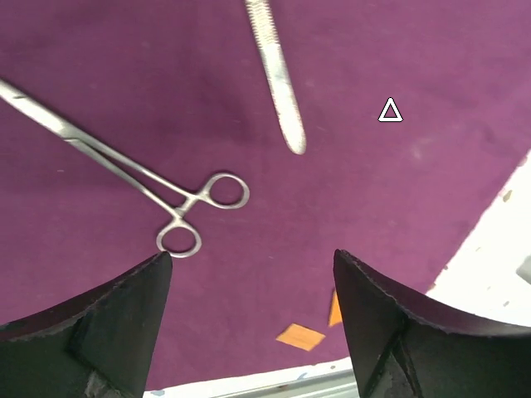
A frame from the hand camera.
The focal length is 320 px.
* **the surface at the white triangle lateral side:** right
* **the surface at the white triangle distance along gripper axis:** 10.3 centimetres
